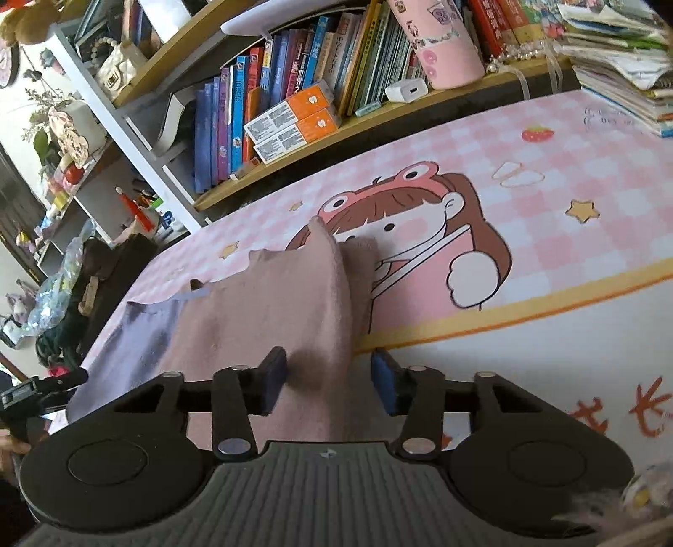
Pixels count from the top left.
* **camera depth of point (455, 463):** 0.049 meters
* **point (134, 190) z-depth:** 0.890 meters
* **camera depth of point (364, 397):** 0.145 meters
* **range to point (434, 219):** 0.235 meters
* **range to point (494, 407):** 0.065 meters
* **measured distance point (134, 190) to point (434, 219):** 1.011 meters
